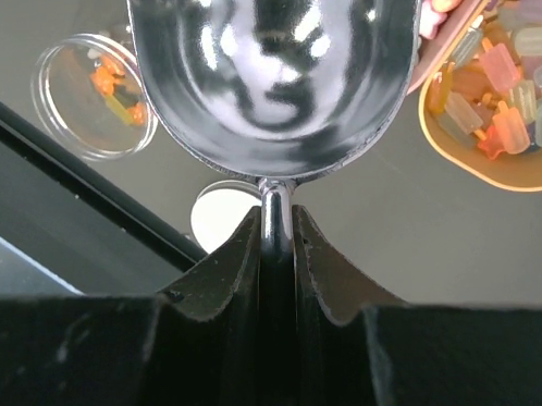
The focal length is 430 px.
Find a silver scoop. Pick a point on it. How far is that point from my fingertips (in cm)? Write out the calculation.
Where the fingertips would meet: pixel (279, 214), depth ≈ 14.9 cm
Silver scoop: pixel (274, 0), depth ≈ 8.9 cm
Forward = object depth − fingertip depth = 8.9 − 14.9 = -6.0 cm
Right of the fingertips ≈ 0.0 cm
Down from the fingertips ≈ -5.3 cm
Distance = √(forward² + right² + down²) = √((-6.0)² + 0.0² + (-5.3)²) = 8.0 cm
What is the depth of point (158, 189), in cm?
37.1
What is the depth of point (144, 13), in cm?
9.4
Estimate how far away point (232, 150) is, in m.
0.100
